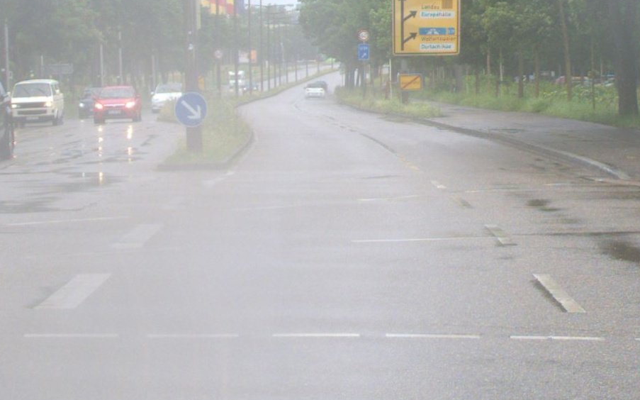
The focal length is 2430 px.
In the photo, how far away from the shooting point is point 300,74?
1647 inches

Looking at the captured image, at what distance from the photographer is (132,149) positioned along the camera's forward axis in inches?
1646

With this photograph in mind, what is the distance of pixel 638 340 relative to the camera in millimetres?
14160

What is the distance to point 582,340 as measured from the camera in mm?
13910

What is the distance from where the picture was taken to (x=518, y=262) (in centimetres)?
1916

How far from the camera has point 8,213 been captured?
26.6m

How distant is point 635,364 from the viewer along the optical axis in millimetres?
13010

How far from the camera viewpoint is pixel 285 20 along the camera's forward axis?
42.0 metres
